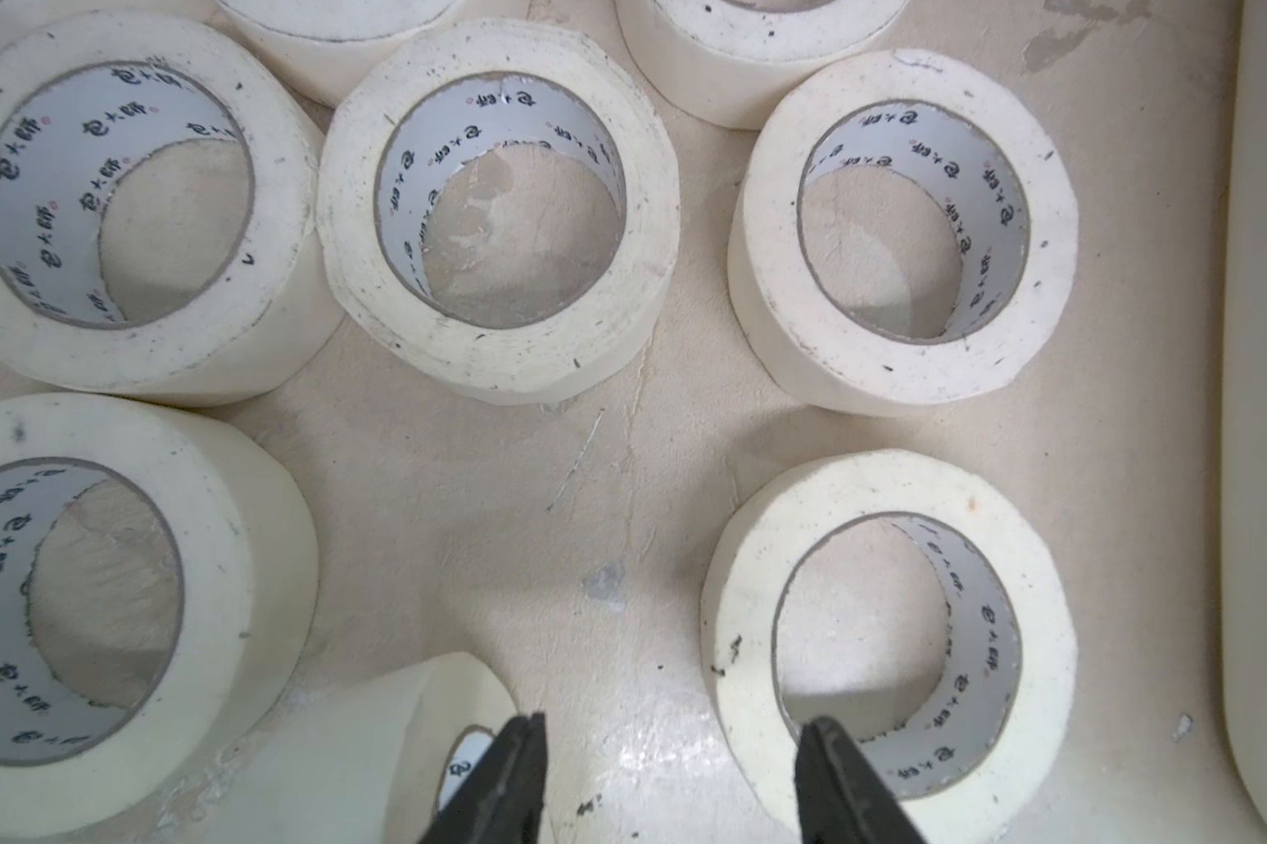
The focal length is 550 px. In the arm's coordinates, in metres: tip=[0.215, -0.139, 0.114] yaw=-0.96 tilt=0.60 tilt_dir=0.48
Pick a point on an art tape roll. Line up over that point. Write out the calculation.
Art tape roll: at (33, 760)
Going straight down, the gripper lands at: (654, 624)
Error right in the picture ~ -0.173 m
Error up in the picture ~ -0.027 m
Picture right, in the arm's axes = (cos(yaw), sin(yaw)) = (cos(-0.96), sin(-0.96)) = (0.574, -0.819)
Picture up, in the arm's axes = (-sin(yaw), cos(yaw)) = (0.819, 0.574)
Move = error right * picture right + error up * picture up = -0.173 * (0.574, -0.819) + (-0.027) * (0.819, 0.574) = (-0.121, 0.126) m
Target = tip + move = (0.215, -0.139) + (-0.121, 0.126) = (0.094, -0.013) m
Distance to move = sqrt((-0.121)**2 + 0.126**2) = 0.175 m
Lined up before moving (within 0.02 m)? 0.175 >= 0.02, so no
